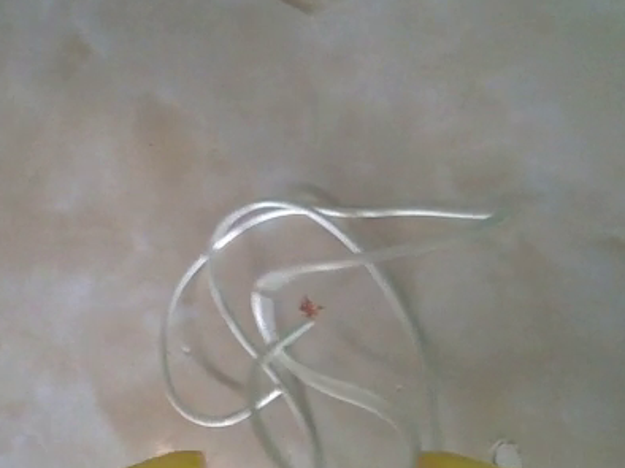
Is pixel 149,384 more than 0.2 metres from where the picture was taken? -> No.
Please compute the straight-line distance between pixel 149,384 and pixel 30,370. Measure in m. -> 0.037
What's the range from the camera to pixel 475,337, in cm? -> 11.8
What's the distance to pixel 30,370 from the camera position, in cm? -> 15.6
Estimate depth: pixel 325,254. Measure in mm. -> 132
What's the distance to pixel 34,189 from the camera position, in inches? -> 6.5
